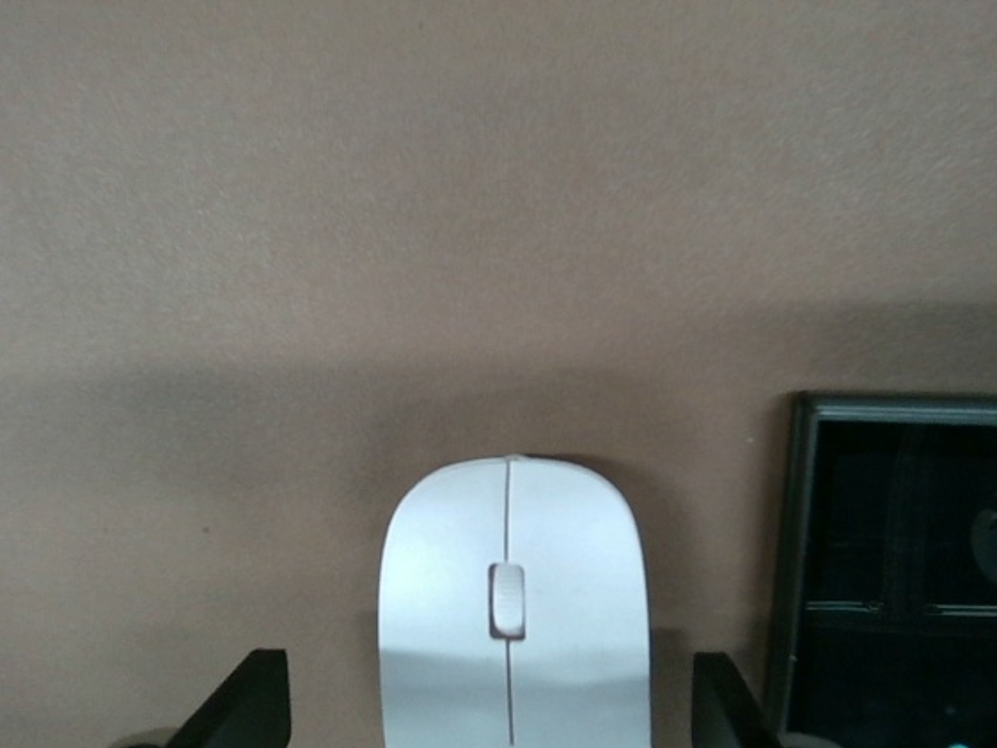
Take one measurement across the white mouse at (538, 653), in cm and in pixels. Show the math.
Physical size ≈ 5.4 cm
Endpoints: (381, 658), (649, 651)
Apparent size = sqrt((649 - 381)^2 + (658 - 651)^2) = 268 px
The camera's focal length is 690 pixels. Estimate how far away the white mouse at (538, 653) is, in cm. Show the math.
Distance from the camera = focal length * physical size / apparent size = 690 * 5.4 / 268 = 13.9 cm
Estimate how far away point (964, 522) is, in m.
0.131
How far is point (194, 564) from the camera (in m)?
0.165
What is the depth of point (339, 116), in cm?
14.1
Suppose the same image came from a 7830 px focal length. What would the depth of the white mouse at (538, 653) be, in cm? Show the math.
Distance from the camera = focal length * physical size / apparent size = 7830 * 5.4 / 268 = 157.8 cm
